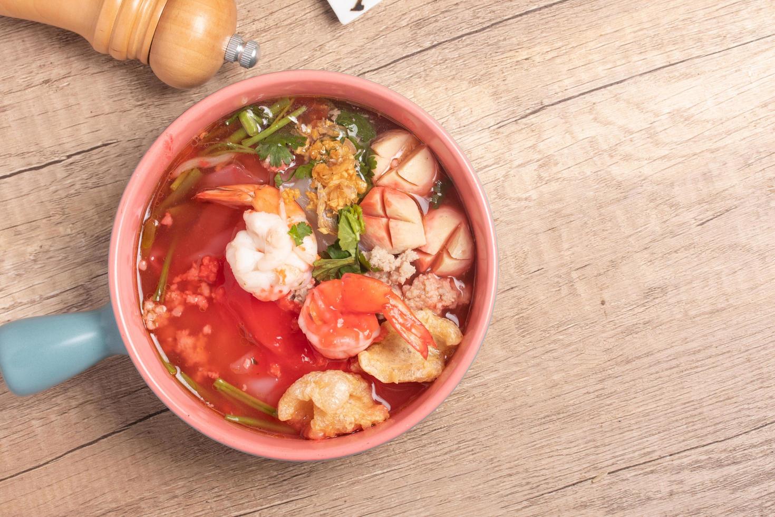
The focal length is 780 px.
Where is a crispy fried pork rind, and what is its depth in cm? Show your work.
Pixel: (330, 404)
Opposite edges: (277, 404), (387, 408)
Apparent size = √((387 - 277)² + (408 - 404)²) = 110 px
Actual size ≈ 4.5 cm
Distance from the camera = focal length · actual size / apparent size = 780 · 4.5 / 110 = 31.9 cm
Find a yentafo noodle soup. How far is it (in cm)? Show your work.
Pixel: (304, 267)
Opposite edges: (279, 100), (332, 434)
Apparent size = √((332 - 279)² + (434 - 100)²) = 338 px
Actual size ≈ 14.7 cm
Distance from the camera = focal length · actual size / apparent size = 780 · 14.7 / 338 = 33.9 cm
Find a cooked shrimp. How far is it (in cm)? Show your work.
Pixel: (357, 316)
Opposite edges: (301, 312), (420, 322)
Apparent size = √((420 - 301)² + (322 - 312)²) = 119 px
Actual size ≈ 4.9 cm
Distance from the camera = focal length · actual size / apparent size = 780 · 4.9 / 119 = 32.1 cm
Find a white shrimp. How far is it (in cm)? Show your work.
Pixel: (267, 241)
Opposite edges: (241, 185), (289, 292)
Apparent size = √((289 - 241)² + (292 - 185)²) = 117 px
Actual size ≈ 4.8 cm
Distance from the camera = focal length · actual size / apparent size = 780 · 4.8 / 117 = 32.0 cm
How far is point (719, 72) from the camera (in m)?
0.369
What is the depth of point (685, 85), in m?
0.369
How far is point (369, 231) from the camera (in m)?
0.334
